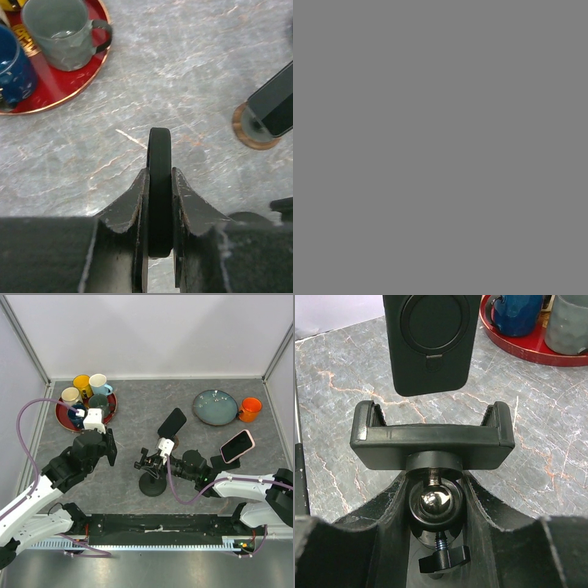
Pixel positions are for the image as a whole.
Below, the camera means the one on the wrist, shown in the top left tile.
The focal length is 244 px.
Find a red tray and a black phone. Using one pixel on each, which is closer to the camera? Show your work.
Red tray: at (81, 75), depth ≈ 41.2 cm
Black phone: at (159, 150), depth ≈ 13.2 cm
Comparison: 13.2 < 41.2
Closer: black phone
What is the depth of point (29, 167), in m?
0.363
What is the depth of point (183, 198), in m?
0.096
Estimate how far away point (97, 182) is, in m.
0.370
